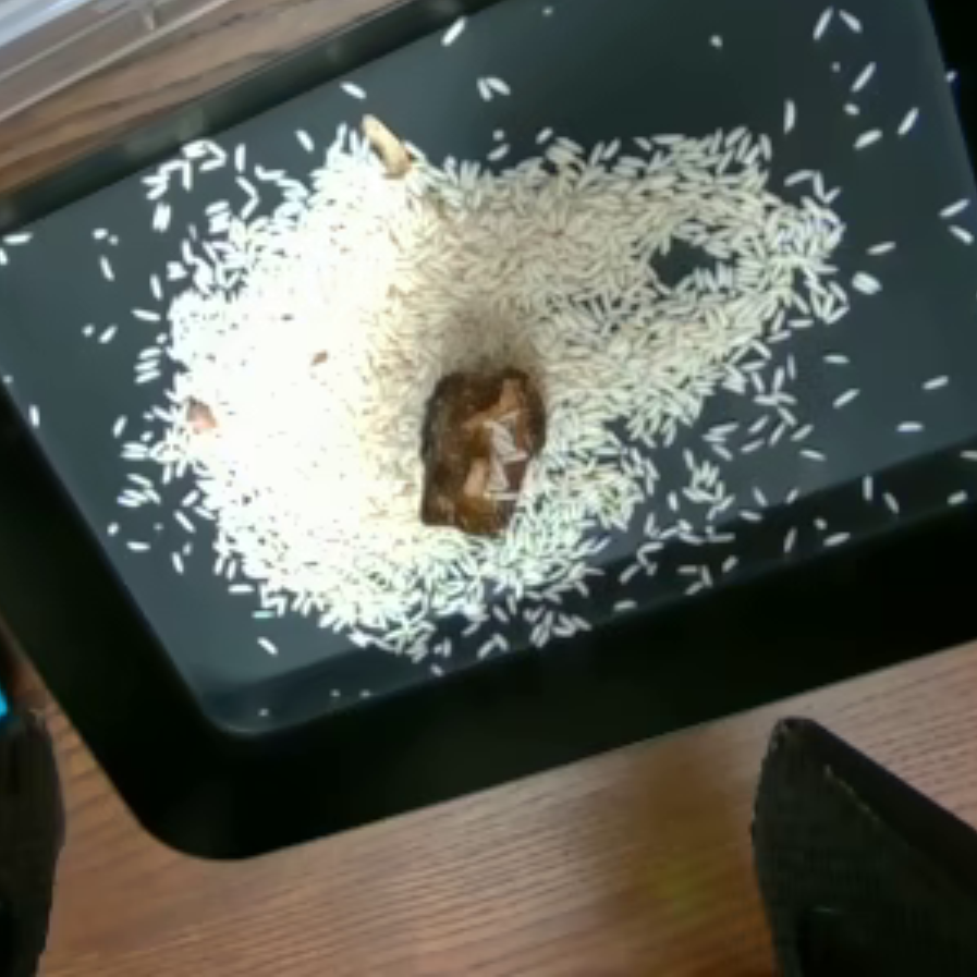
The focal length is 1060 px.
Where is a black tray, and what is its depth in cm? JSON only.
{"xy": [256, 762], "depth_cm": 32.1}
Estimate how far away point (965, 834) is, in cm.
7.1
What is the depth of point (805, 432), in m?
0.275
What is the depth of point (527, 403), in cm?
26.2
